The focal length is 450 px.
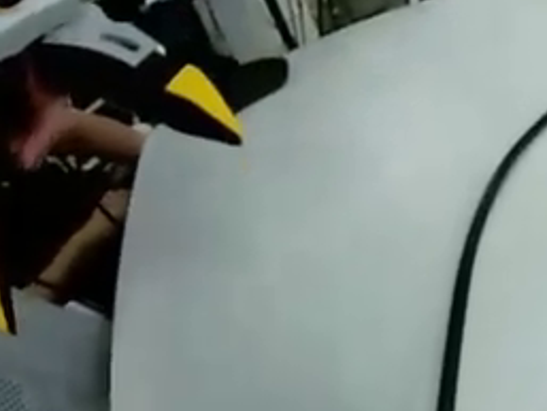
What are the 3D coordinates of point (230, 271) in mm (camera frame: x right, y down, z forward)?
(-24, 35, 246)

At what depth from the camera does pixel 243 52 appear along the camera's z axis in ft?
5.41

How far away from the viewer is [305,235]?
9.36 inches

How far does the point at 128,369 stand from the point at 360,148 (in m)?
0.19

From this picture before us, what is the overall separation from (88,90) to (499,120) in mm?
230

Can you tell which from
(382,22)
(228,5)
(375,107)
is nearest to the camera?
(375,107)

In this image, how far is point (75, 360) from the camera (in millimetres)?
261

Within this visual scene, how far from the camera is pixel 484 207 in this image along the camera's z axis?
0.616ft

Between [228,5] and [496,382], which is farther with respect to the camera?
[228,5]

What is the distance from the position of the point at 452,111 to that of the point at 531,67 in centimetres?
8.0

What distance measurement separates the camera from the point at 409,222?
20.9 centimetres

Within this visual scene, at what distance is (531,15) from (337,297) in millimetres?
339

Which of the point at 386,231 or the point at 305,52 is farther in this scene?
the point at 305,52

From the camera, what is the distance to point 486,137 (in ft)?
0.77

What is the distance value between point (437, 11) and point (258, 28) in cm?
127.5

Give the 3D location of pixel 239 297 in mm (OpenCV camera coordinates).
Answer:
(-18, 45, 227)

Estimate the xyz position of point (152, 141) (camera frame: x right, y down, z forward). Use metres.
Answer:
(-0.136, -0.073, 0.483)

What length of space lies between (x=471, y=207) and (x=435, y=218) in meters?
0.02

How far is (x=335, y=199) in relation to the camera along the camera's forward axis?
0.816ft

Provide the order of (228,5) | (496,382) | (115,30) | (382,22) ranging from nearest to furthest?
1. (496,382)
2. (115,30)
3. (382,22)
4. (228,5)

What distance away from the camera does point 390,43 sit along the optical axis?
0.40m

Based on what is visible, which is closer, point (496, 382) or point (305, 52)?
point (496, 382)

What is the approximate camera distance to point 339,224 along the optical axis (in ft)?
0.76
